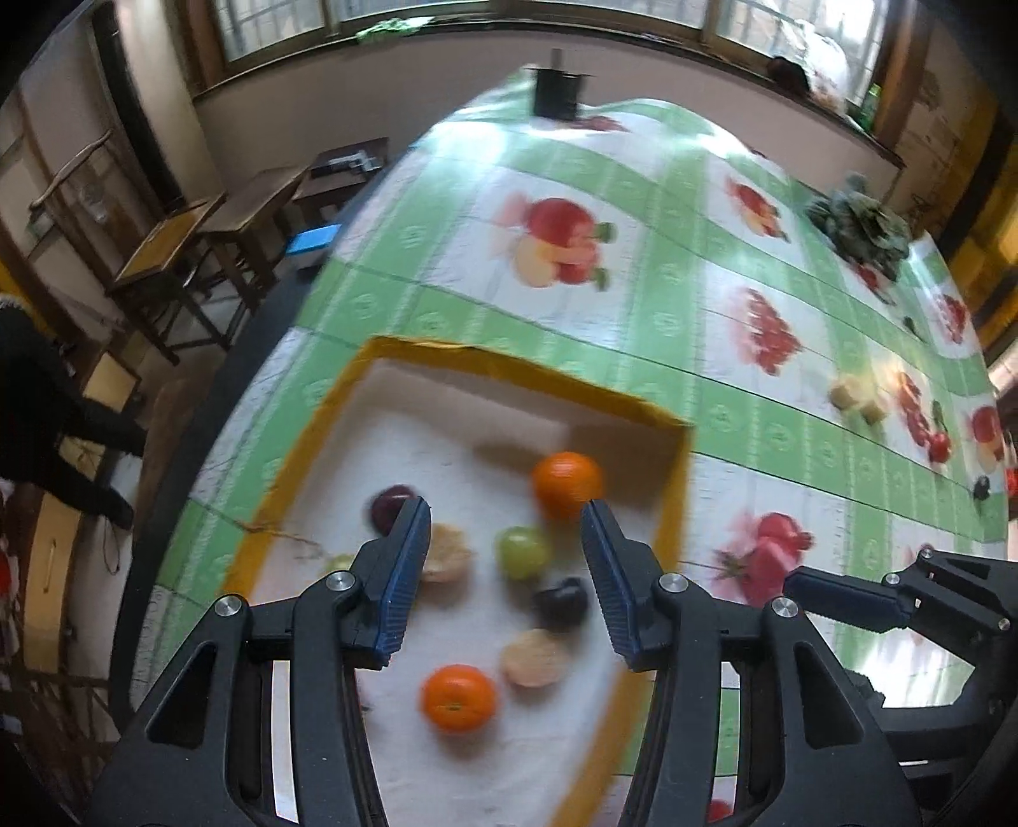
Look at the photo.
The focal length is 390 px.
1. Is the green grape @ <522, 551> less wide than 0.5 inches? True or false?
False.
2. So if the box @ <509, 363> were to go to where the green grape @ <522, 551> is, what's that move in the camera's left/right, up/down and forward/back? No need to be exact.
0 inches to the right, 4 inches down and 1 inch back.
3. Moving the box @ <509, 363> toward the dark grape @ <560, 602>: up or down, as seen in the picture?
Down.
